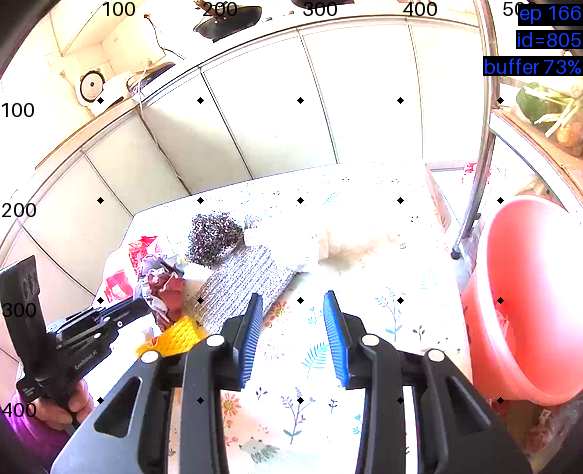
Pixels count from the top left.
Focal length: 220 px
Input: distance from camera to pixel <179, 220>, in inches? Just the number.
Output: 12.9
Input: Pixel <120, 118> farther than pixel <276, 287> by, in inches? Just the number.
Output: 17.3
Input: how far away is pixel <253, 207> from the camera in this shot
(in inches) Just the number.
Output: 11.2
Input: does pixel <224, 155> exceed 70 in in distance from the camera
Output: no
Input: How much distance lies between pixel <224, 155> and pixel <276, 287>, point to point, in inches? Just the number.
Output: 35.5
